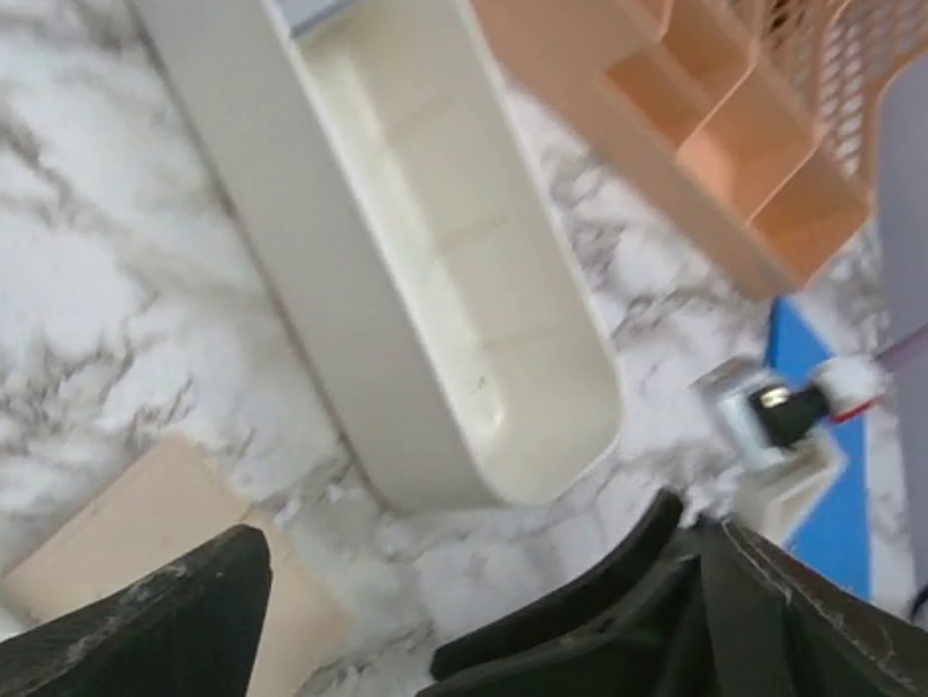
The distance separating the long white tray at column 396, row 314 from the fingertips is 18.7 cm.
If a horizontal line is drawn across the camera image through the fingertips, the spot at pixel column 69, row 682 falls below it.
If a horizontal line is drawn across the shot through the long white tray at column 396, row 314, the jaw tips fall below it.
